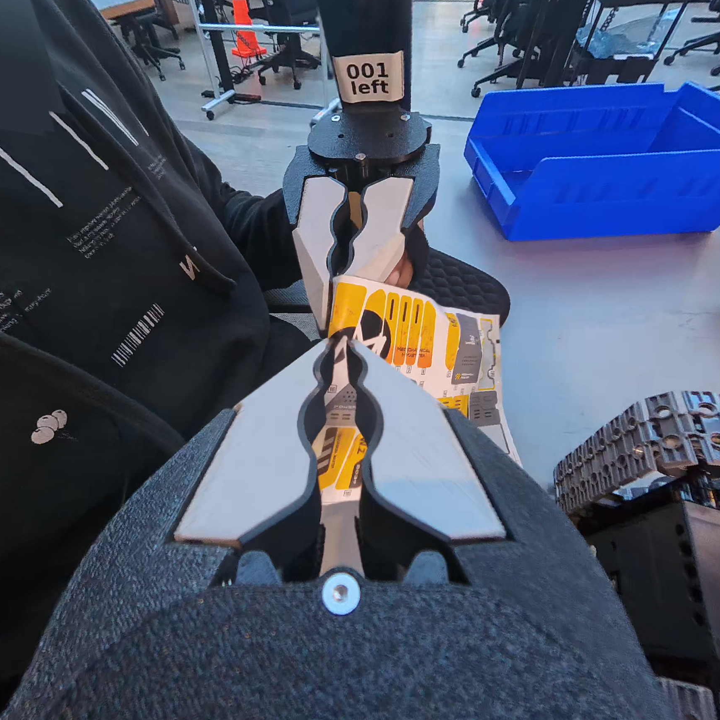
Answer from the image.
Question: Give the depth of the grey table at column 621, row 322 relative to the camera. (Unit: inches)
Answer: 14.3

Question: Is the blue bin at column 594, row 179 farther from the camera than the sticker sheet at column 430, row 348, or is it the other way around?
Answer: blue bin

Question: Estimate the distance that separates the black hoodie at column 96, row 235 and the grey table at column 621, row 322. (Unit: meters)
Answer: 0.455

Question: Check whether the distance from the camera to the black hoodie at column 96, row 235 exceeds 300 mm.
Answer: no

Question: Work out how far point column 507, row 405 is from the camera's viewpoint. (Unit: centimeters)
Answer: 30.0

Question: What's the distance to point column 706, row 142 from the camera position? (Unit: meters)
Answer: 0.472

